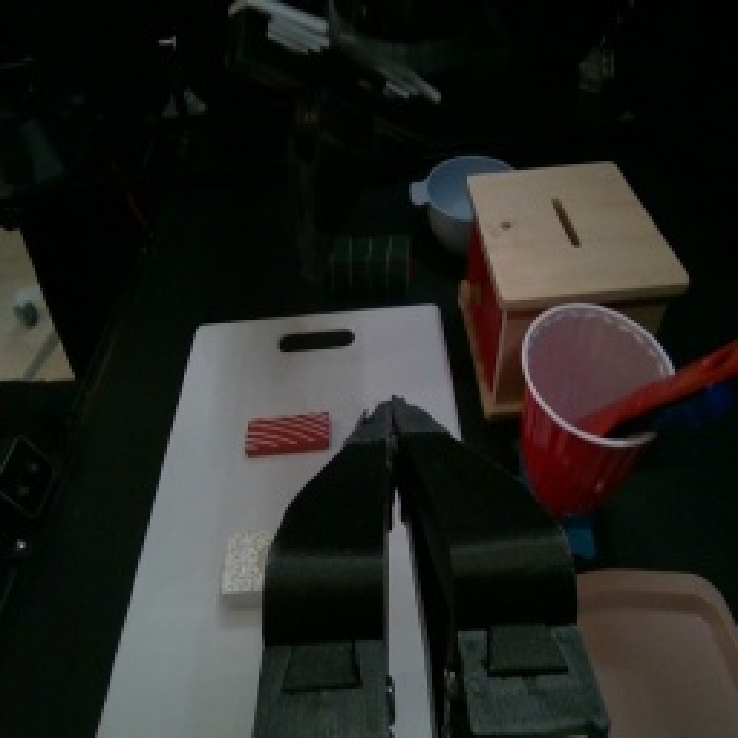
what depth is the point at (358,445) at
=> 11 centimetres
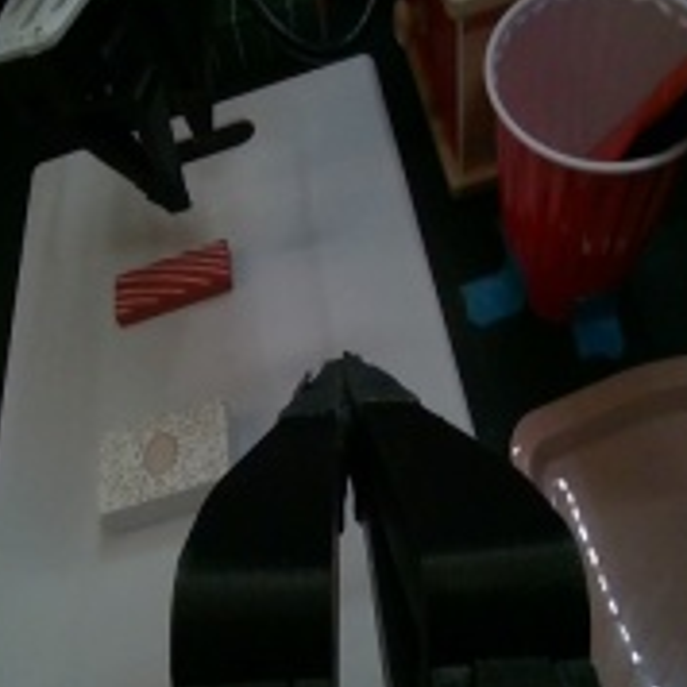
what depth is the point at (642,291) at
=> 36 centimetres
